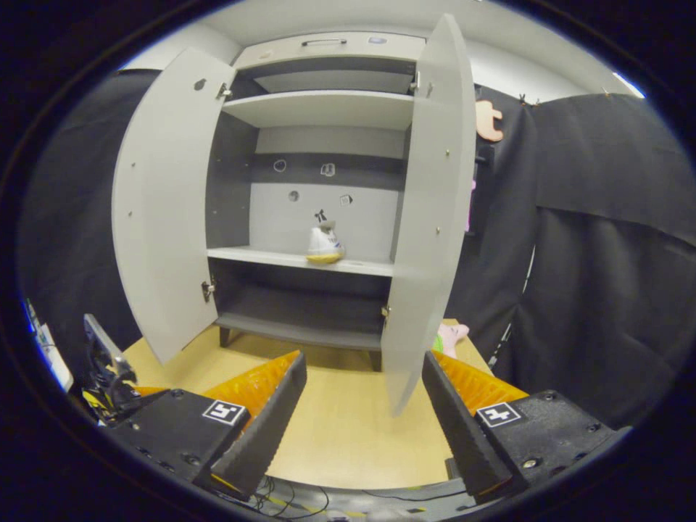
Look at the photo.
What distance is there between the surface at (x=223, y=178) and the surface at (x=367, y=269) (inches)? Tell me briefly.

Close to 18.3 inches.

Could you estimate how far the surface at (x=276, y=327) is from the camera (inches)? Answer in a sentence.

The camera is 21.8 inches from the surface at (x=276, y=327).

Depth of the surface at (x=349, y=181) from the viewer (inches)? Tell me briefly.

26.6 inches from the camera.

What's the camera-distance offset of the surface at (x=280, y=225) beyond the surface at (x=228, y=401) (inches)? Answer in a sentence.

The gap is 25.7 inches.

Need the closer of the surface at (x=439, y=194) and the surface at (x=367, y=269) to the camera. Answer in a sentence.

The nearer one is the surface at (x=439, y=194).

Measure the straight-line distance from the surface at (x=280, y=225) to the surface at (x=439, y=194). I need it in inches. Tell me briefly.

~23.3 inches

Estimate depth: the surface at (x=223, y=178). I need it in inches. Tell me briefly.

Roughly 20.7 inches.

